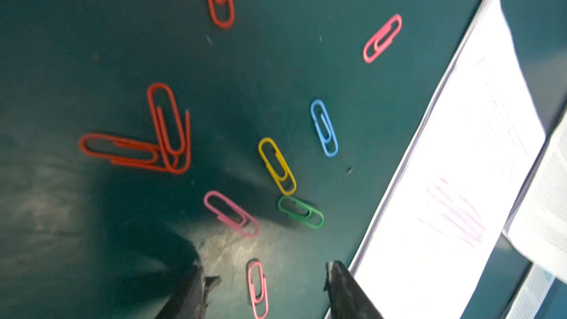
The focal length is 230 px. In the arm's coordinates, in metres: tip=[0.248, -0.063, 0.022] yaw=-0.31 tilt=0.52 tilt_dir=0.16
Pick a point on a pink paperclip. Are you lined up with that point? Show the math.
Pink paperclip: at (237, 225)
Where the gripper would land: (256, 248)
Offset right in the picture: about -0.008 m
Offset up in the picture: about 0.013 m
Picture right, in the arm's axes = (cos(yaw), sin(yaw)) = (cos(-0.31), sin(-0.31)) = (0.952, -0.305)
Picture up, in the arm's axes = (-sin(yaw), cos(yaw)) = (0.305, 0.952)
Move = offset right * picture right + offset up * picture up = -0.008 * (0.952, -0.305) + 0.013 * (0.305, 0.952) = (-0.004, 0.015) m
New position = tip + move = (0.248, -0.063) + (-0.004, 0.015) = (0.244, -0.048) m
Length of the move = sqrt((-0.004)^2 + 0.015^2) = 0.016 m
Lined up (within 0.02 m)? 0.016 < 0.02, so yes
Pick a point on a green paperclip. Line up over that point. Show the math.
Green paperclip: at (301, 217)
Where the gripper would land: (256, 248)
Offset right in the picture: about 0.025 m
Offset up in the picture: about 0.008 m
Picture right, in the arm's axes = (cos(yaw), sin(yaw)) = (cos(-0.31), sin(-0.31)) = (0.952, -0.305)
Picture up, in the arm's axes = (-sin(yaw), cos(yaw)) = (0.305, 0.952)
Move = offset right * picture right + offset up * picture up = 0.025 * (0.952, -0.305) + 0.008 * (0.305, 0.952) = (0.026, 0.000) m
New position = tip + move = (0.248, -0.063) + (0.026, 0.000) = (0.274, -0.063) m
Length of the move = sqrt(0.026^2 + 0.000^2) = 0.026 m
Lined up before moving (within 0.02 m)? 0.026 >= 0.02, so no
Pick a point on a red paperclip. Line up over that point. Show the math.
Red paperclip: at (221, 1)
Where the gripper would land: (256, 248)
Offset right in the picture: about -0.012 m
Offset up in the picture: about 0.095 m
Picture right, in the arm's axes = (cos(yaw), sin(yaw)) = (cos(-0.31), sin(-0.31)) = (0.952, -0.305)
Picture up, in the arm's axes = (-sin(yaw), cos(yaw)) = (0.305, 0.952)
Move = offset right * picture right + offset up * picture up = -0.012 * (0.952, -0.305) + 0.095 * (0.305, 0.952) = (0.018, 0.094) m
New position = tip + move = (0.248, -0.063) + (0.018, 0.094) = (0.266, 0.031) m
Length of the move = sqrt(0.018^2 + 0.094^2) = 0.096 m
Lined up before moving (within 0.02 m)? 0.096 >= 0.02, so no
